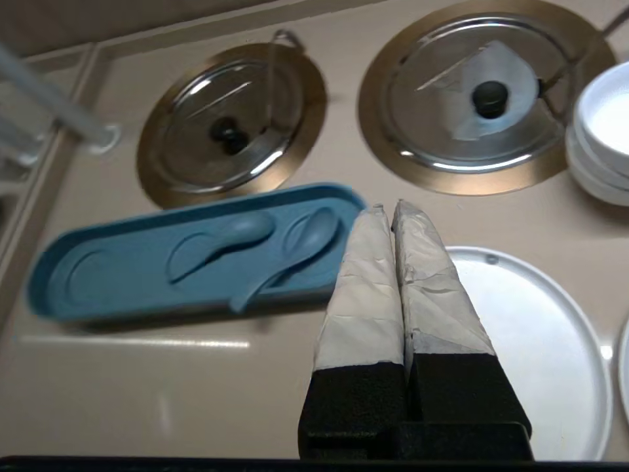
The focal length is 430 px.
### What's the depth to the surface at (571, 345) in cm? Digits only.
34.6

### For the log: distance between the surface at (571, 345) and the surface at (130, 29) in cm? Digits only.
83.0

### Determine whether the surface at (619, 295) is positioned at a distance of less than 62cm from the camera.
Yes.

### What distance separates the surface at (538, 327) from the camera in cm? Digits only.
36.4

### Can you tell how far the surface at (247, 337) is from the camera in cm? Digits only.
48.1

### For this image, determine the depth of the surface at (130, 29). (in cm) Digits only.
78.2

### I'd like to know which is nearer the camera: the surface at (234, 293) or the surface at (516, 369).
surface at (516, 369)

